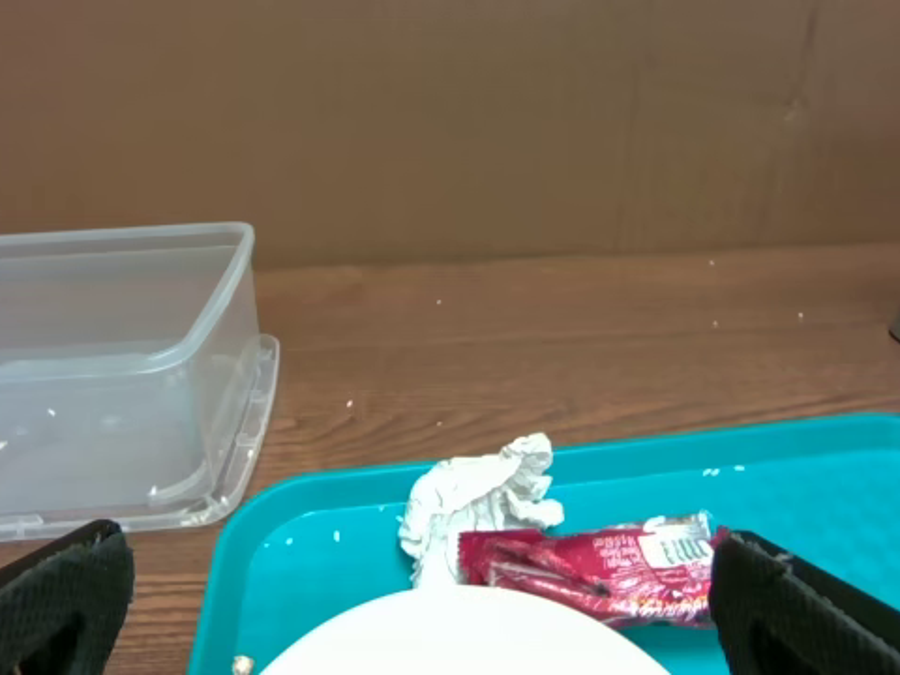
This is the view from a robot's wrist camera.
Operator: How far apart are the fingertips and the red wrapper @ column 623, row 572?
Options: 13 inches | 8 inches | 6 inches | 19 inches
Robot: 8 inches
